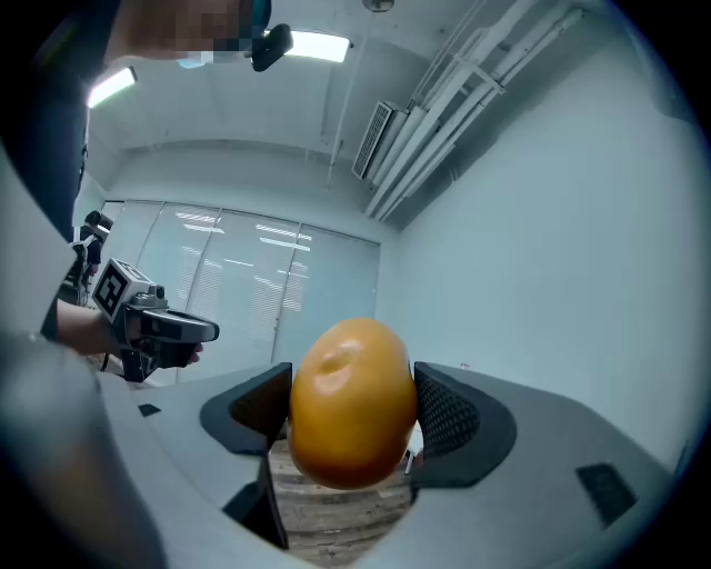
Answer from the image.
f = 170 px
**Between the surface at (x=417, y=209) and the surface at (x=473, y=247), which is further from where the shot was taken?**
surface at (x=417, y=209)

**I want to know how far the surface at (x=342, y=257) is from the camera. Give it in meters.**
2.18

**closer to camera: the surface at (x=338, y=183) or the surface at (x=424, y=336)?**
surface at (x=424, y=336)

